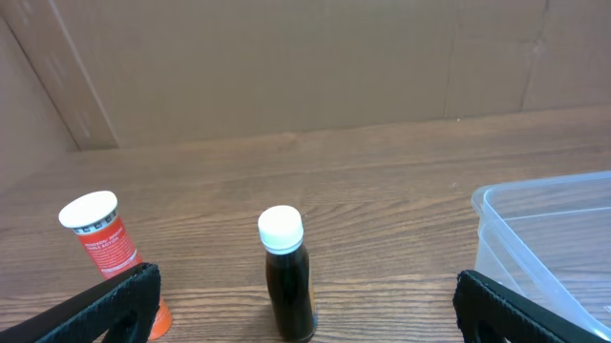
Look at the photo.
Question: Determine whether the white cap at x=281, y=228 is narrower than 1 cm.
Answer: No

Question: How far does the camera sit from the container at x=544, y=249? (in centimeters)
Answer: The estimated depth of the container at x=544, y=249 from the camera is 27 cm.

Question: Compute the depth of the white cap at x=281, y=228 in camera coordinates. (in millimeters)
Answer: The distance between the lens and the white cap at x=281, y=228 is 204 mm.

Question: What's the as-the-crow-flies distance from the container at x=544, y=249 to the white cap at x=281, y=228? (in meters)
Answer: The estimated distance from the white cap at x=281, y=228 to the container at x=544, y=249 is 0.24 m.

